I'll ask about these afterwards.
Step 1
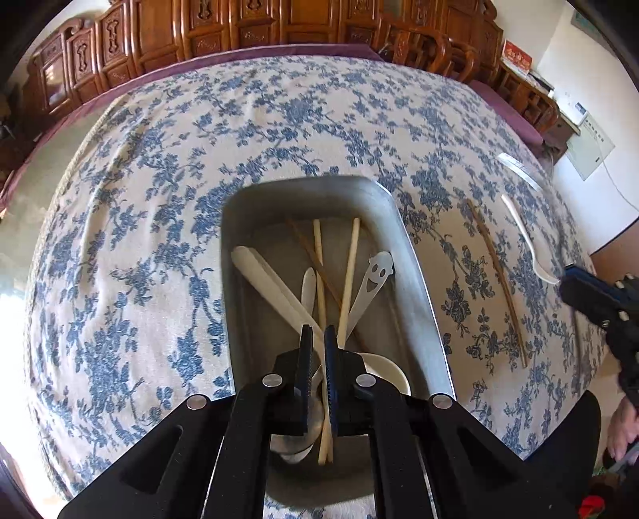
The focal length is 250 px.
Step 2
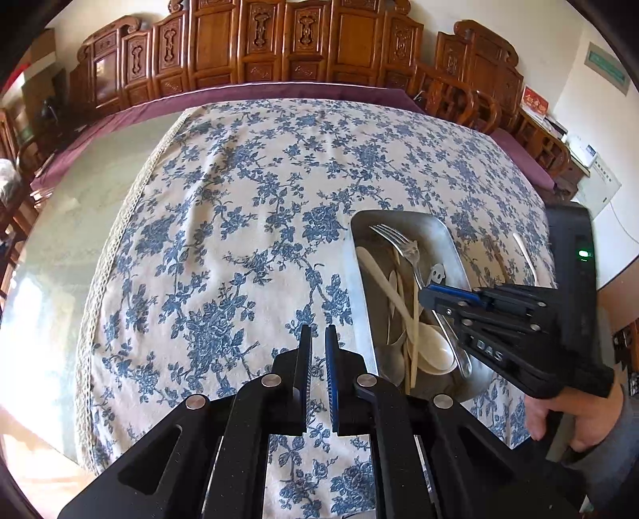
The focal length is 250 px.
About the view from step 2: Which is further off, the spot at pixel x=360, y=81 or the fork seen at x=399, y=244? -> spot at pixel x=360, y=81
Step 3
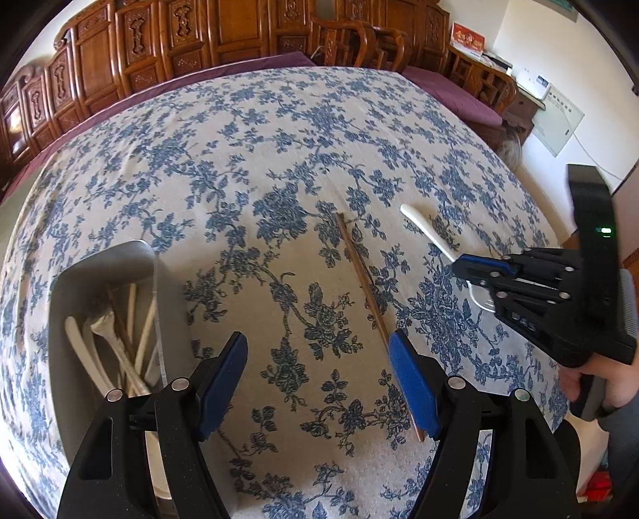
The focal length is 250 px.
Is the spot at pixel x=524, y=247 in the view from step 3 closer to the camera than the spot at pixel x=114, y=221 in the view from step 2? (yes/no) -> yes
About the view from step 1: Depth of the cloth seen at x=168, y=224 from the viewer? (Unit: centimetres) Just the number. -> 20.7
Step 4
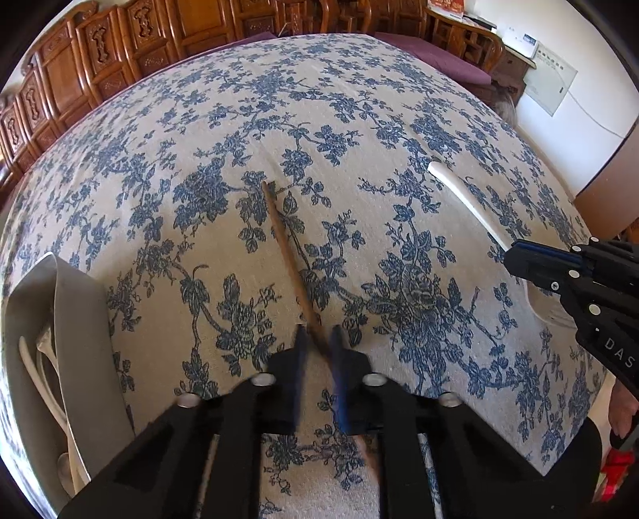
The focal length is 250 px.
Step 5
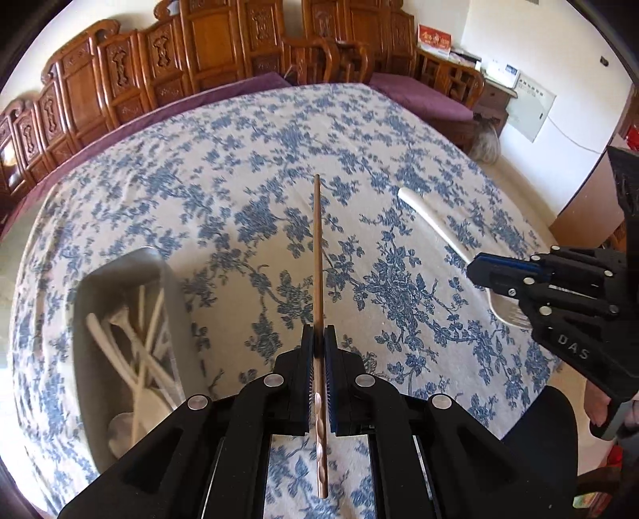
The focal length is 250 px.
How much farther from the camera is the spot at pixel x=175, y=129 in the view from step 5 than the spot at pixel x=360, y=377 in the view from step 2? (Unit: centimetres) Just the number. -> 33.0
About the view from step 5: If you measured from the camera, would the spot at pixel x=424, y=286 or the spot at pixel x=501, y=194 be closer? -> spot at pixel x=424, y=286
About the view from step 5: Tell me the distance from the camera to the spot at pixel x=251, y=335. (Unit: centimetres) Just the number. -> 21.0
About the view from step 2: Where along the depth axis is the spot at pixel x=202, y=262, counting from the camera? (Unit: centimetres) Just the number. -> 27.1
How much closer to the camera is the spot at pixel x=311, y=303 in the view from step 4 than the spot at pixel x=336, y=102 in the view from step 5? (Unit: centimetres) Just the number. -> 33.7
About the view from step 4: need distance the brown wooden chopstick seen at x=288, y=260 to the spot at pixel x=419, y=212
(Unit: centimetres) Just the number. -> 10.0
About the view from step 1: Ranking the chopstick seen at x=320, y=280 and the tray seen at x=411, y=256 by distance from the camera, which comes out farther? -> chopstick
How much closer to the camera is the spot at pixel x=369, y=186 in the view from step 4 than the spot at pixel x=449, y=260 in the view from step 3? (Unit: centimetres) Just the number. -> 4.6
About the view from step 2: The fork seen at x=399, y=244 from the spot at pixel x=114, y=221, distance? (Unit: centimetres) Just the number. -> 43.1
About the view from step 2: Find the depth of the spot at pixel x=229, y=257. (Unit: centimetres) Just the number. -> 27.7
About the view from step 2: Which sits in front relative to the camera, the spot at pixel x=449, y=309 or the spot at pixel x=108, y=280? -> spot at pixel x=449, y=309
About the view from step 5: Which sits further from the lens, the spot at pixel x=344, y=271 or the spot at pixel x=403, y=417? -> spot at pixel x=344, y=271
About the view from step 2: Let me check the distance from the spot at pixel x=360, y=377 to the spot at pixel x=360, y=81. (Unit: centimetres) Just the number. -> 137.4
